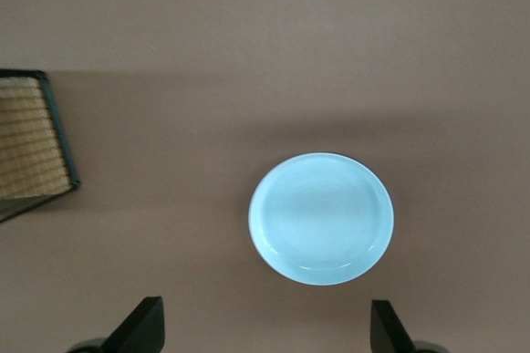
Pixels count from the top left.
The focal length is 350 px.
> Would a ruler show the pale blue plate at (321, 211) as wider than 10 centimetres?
Yes
